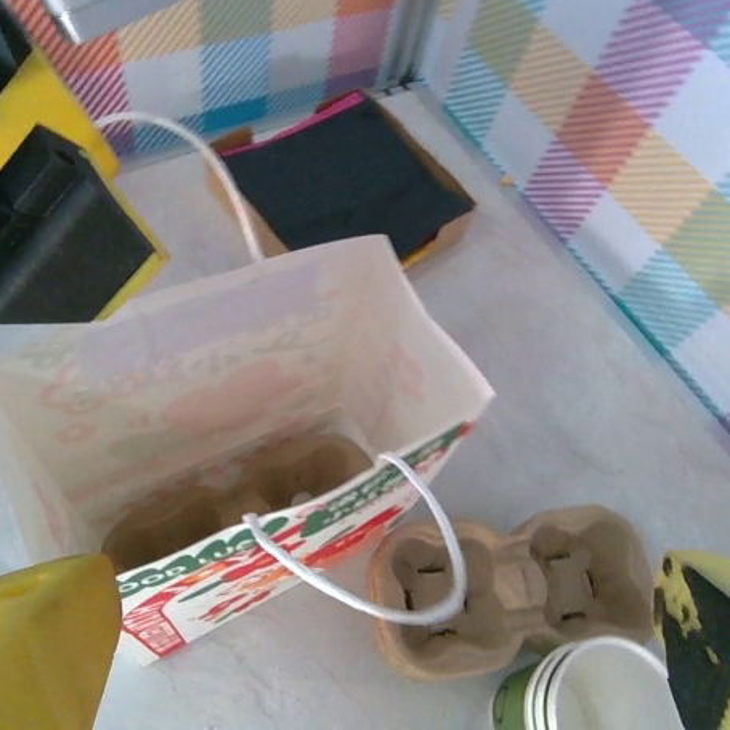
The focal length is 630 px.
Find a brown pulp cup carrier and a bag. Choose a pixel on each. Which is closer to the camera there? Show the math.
Brown pulp cup carrier: at (299, 469), depth ≈ 51.7 cm
Bag: at (143, 405), depth ≈ 36.9 cm
Comparison: 36.9 < 51.7
Closer to the camera: bag
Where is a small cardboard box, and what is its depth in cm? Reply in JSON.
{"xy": [239, 137], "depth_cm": 66.1}
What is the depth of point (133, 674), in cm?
44.9
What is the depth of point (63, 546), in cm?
29.8
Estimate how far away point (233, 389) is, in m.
0.412
